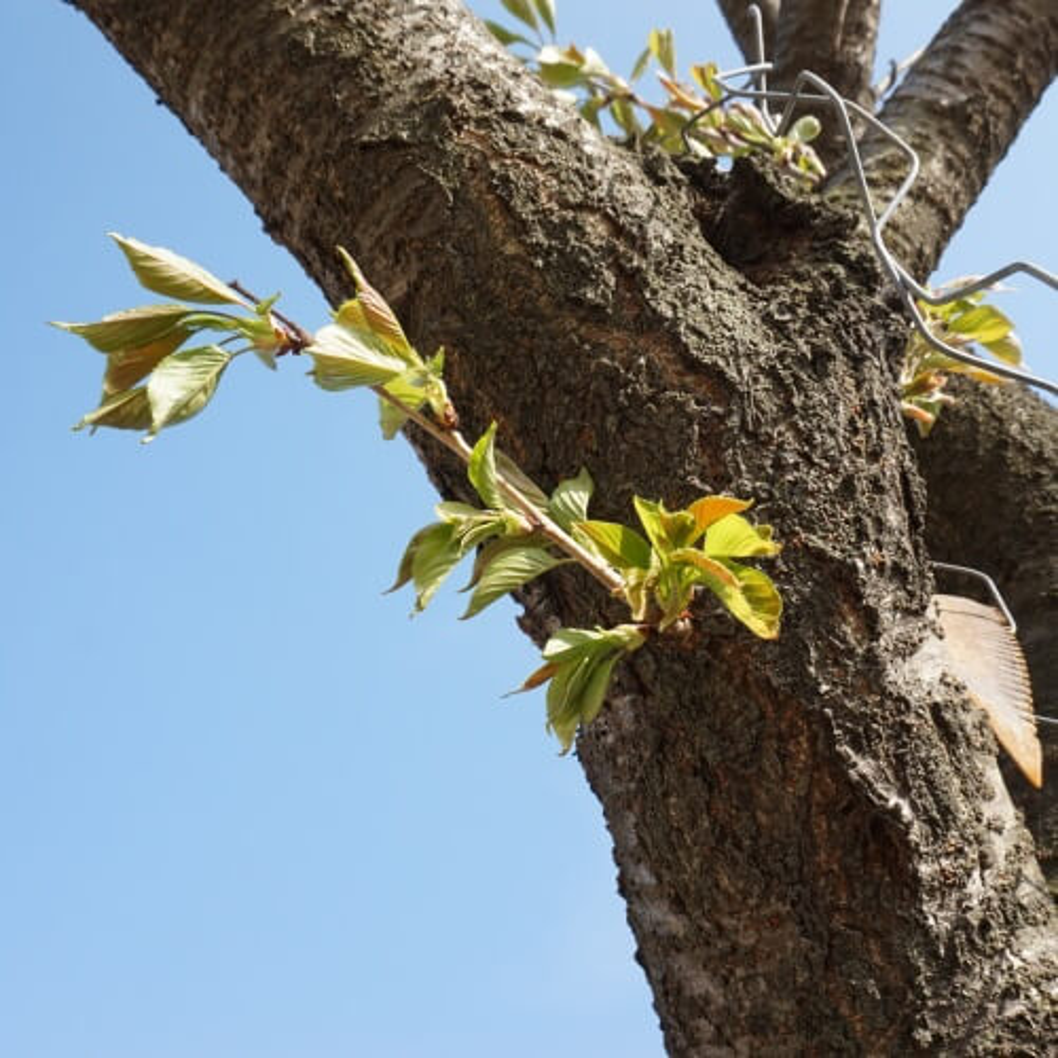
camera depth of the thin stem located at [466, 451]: 64.6 centimetres
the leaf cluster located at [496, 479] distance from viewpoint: 63.0 centimetres
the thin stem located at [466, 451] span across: 0.5 centimetres
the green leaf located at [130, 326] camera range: 64.3 centimetres
